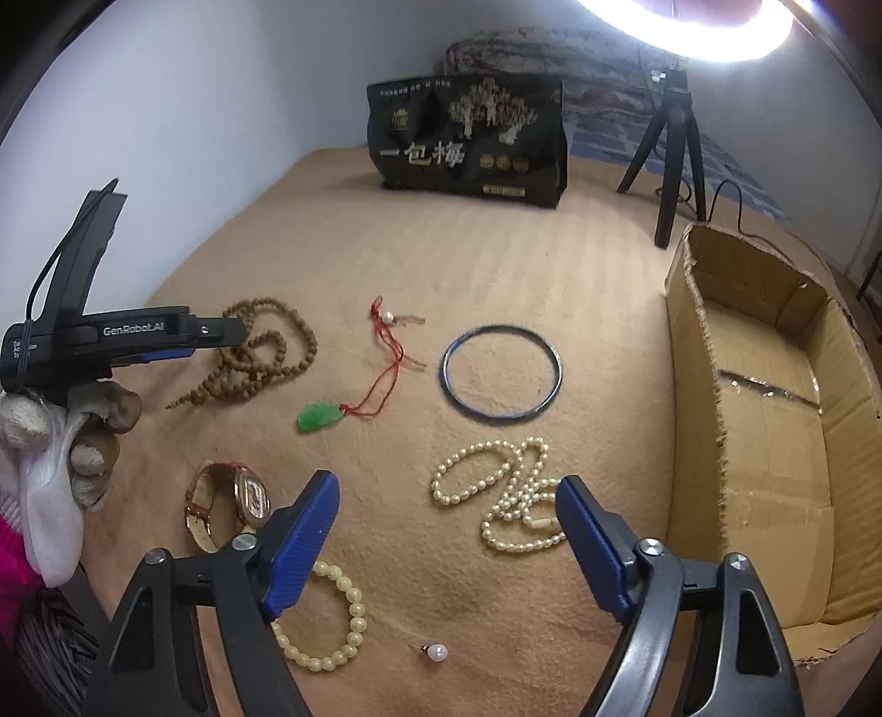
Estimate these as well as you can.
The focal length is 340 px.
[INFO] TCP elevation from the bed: 0.035 m.
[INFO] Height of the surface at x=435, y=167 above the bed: 0.031 m.
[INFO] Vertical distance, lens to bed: 0.162 m.
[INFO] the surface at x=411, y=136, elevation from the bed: 0.069 m.
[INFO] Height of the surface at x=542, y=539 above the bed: 0.000 m.
